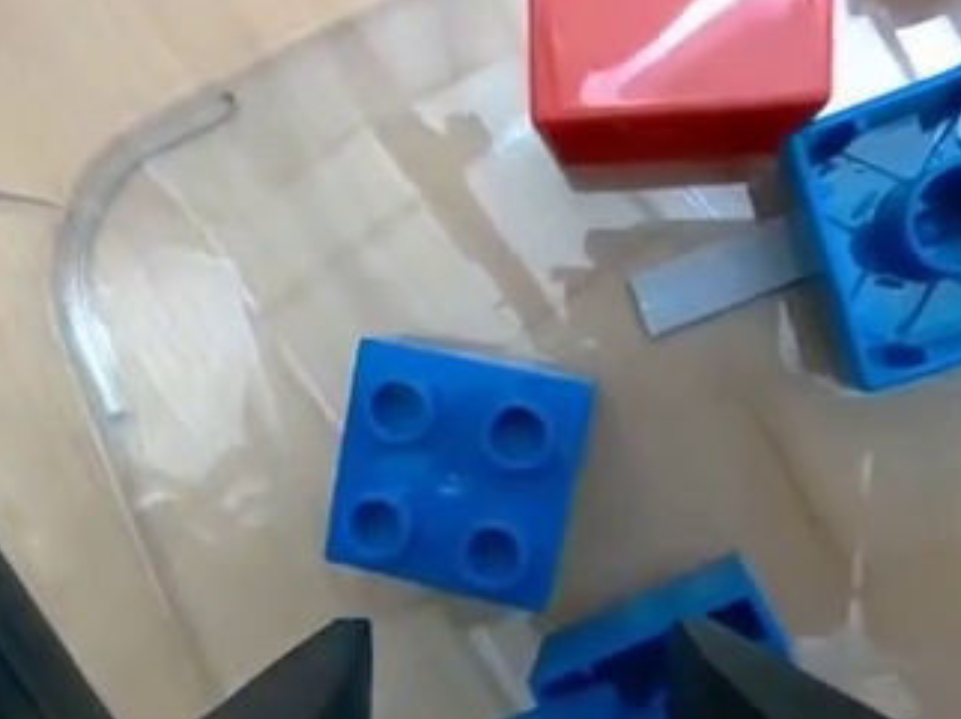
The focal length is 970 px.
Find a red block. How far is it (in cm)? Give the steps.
Location: (675, 28)
Endpoints: (529, 55), (831, 55)
Span in pixels = 831 - 529 = 302 px
True span ≈ 3.2 cm
Distance from the camera = focal length * true span / span in pixels = 970 * 3.2 / 302 = 10.3 cm
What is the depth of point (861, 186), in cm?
12.2
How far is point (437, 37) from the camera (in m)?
0.14
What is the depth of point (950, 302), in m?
0.12
